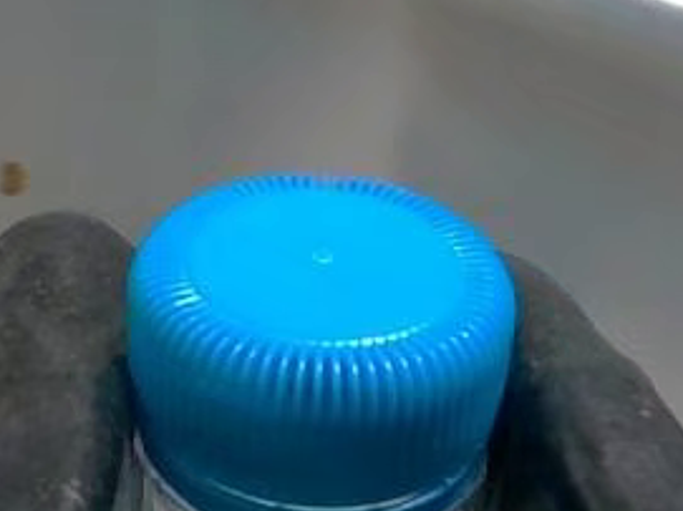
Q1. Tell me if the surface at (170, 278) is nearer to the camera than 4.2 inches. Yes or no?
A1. yes

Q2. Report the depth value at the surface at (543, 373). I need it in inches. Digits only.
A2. 2.9

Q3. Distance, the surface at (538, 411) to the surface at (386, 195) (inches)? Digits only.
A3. 0.9

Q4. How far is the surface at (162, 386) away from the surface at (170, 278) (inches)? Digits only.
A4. 0.3

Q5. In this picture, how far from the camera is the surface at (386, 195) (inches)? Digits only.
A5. 3.4

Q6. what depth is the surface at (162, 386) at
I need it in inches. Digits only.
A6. 2.7

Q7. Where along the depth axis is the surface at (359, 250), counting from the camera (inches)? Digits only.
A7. 3.1

